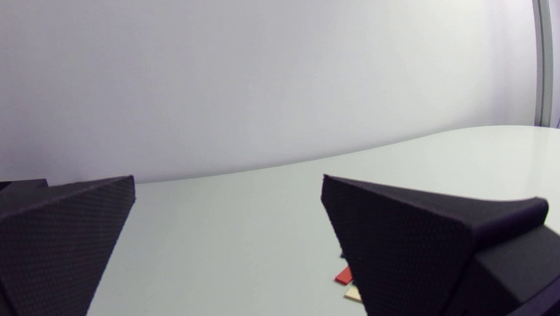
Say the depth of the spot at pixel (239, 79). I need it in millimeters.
753 millimeters, roughly.
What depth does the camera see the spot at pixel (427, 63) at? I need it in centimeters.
Looks like 85.7 centimeters.
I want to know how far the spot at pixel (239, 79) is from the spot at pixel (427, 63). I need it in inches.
roughly 23.4 inches
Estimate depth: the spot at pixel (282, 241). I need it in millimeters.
520 millimeters from the camera.
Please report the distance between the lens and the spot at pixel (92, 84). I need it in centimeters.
Maybe 66.7 centimeters.
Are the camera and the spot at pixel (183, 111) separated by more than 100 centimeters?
no
